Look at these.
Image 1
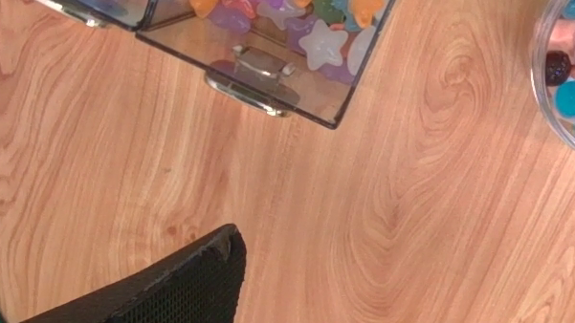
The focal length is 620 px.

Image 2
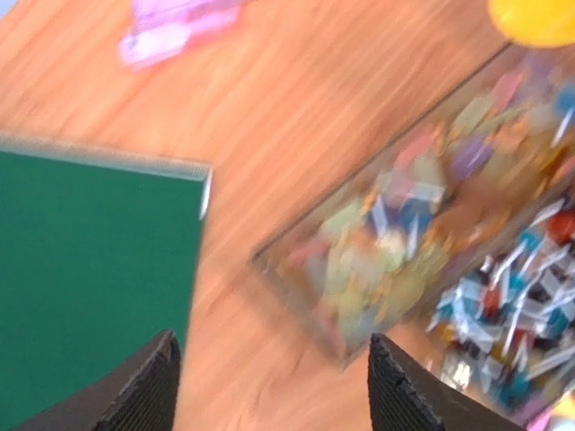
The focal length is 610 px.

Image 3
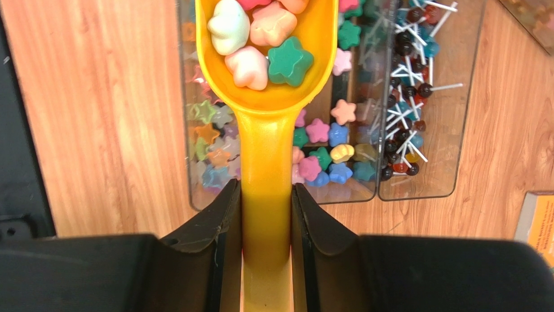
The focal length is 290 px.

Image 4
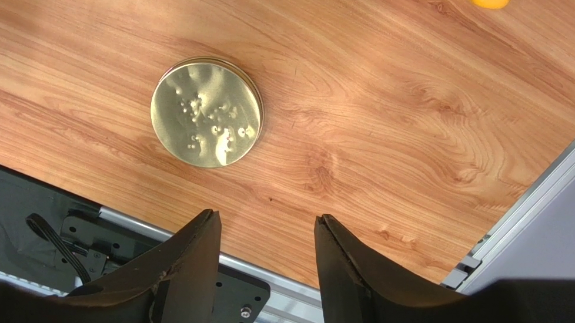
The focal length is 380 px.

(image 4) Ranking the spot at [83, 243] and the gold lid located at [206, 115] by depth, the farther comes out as the spot at [83, 243].
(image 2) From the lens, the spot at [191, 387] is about 386mm away.
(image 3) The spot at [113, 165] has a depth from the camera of 264mm.
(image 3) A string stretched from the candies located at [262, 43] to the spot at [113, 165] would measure 217mm.
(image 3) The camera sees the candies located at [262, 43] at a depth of 114mm.
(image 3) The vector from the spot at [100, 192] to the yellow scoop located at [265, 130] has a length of 230mm.
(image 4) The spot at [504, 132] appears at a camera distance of 298mm.
